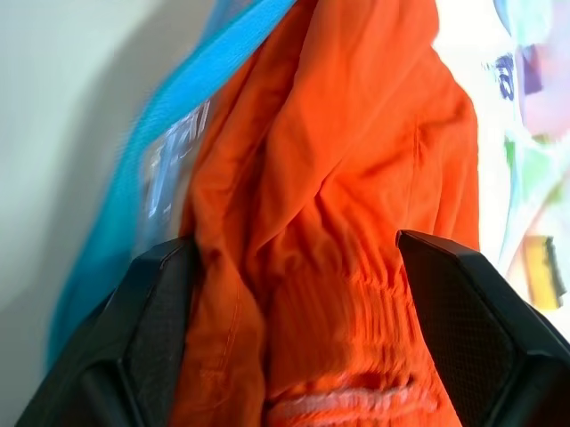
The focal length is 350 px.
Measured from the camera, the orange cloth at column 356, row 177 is 12.2 centimetres away.
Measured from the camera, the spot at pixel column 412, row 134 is 14.6 centimetres away.
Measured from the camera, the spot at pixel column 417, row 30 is 12.8 centimetres away.
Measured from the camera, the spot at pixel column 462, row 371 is 7.2 centimetres away.
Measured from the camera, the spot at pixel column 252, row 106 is 10.4 centimetres away.
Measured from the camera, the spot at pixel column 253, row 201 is 10.2 centimetres away.
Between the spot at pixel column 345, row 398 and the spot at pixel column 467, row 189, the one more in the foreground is the spot at pixel column 345, row 398.
